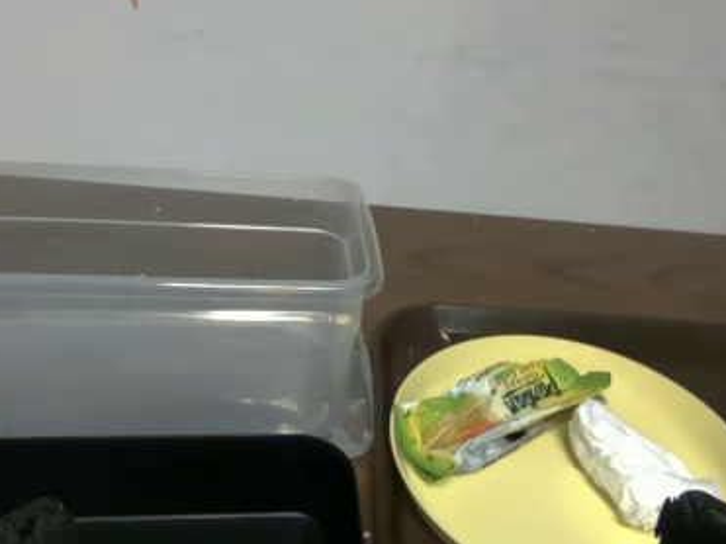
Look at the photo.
Q1. Should someone who says the white tissue appears right of the gripper in the wrist camera view be corrected?
1: no 2: yes
A1. 1

Q2. Camera's-eye view: which sideways move, right or left, would carry the gripper clear of the white tissue?
1: right 2: left
A2. 2

